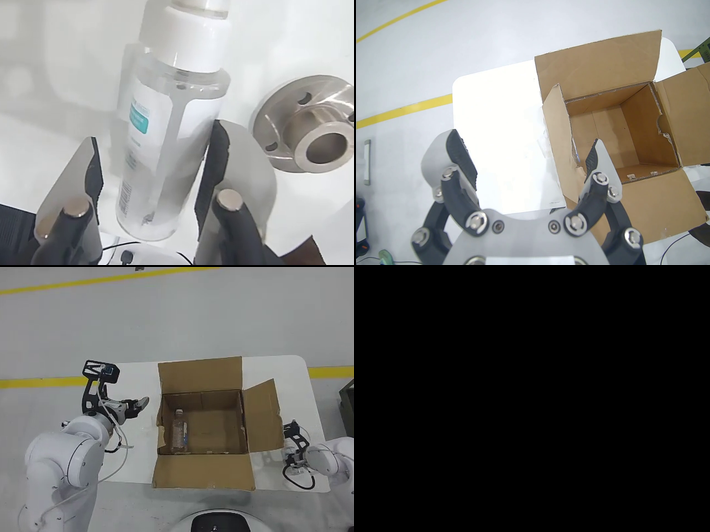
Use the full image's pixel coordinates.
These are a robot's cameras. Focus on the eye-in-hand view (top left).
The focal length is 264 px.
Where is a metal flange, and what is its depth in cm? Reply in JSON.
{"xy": [315, 132], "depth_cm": 11.7}
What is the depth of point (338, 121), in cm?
11.6
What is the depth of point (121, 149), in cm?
16.1
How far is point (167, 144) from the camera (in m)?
0.106
